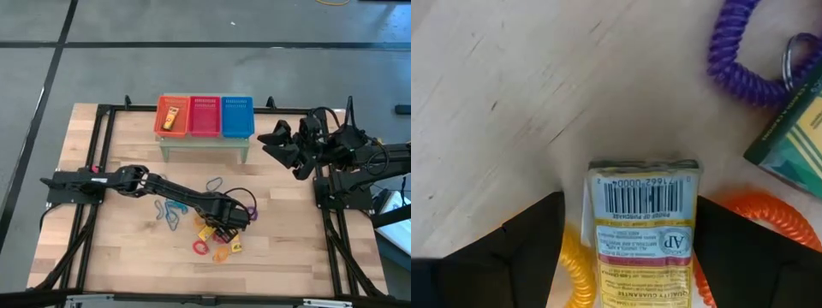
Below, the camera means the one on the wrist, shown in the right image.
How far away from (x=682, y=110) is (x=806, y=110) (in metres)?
0.036

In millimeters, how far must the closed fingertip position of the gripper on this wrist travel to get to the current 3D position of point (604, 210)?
25

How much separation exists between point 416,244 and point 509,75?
0.242 feet

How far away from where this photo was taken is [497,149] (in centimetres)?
8.8

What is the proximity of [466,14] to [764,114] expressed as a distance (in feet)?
0.307

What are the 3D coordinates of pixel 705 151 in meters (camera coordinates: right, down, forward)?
(0.029, -0.001, 0.092)

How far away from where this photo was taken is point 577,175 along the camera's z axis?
9.2 centimetres

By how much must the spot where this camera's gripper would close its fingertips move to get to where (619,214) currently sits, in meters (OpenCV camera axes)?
(-0.002, -0.002, -0.024)

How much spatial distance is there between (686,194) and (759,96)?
0.037 m

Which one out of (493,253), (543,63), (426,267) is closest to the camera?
(426,267)

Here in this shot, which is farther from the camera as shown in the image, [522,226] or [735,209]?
[735,209]

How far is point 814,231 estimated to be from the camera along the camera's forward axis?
10.2 centimetres

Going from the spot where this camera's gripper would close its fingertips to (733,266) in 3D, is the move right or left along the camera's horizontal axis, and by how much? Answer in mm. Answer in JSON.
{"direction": "right", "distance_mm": 29}

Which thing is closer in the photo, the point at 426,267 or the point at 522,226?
the point at 426,267

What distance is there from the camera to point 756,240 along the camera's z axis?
0.071m

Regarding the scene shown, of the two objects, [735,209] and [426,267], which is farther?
[735,209]

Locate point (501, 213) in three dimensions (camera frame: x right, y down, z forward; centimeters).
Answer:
(-4.1, 2.1, 9.5)

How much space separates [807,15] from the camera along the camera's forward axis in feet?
0.264

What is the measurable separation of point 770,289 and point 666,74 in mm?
61

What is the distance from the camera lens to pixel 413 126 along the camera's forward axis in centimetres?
8.3

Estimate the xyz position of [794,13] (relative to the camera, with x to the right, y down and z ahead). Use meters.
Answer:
(0.049, -0.039, 0.080)

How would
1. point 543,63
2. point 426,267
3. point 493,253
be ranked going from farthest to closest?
point 543,63 → point 493,253 → point 426,267

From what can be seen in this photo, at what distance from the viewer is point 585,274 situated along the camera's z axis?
0.104 meters

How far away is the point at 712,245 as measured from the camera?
3.46 inches

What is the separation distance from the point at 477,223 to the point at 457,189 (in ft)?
0.048

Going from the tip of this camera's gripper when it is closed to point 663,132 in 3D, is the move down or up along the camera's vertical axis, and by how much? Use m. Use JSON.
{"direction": "up", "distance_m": 0.027}

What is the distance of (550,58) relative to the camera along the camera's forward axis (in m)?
0.080
